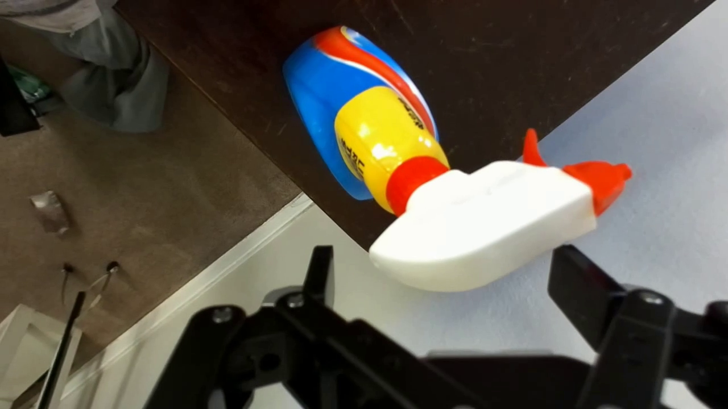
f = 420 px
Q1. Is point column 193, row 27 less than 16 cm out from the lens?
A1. no

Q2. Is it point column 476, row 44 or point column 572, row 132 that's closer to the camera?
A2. point column 476, row 44

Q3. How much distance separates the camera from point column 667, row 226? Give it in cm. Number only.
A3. 56.3

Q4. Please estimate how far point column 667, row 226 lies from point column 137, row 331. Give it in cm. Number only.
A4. 138.5

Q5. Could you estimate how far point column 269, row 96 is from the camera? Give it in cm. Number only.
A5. 36.2

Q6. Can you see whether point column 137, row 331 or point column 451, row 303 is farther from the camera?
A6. point column 137, row 331

